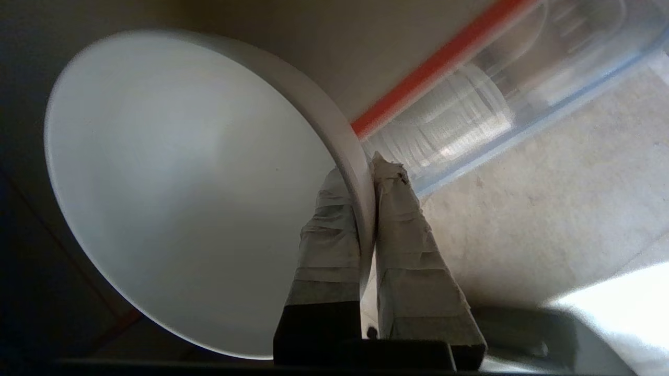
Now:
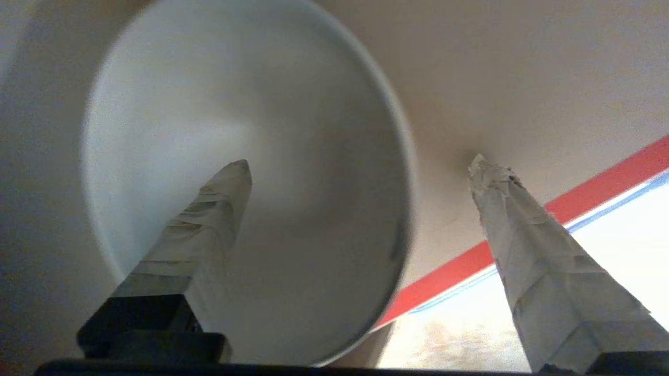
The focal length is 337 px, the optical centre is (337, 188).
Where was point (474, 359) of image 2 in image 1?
[473, 259]
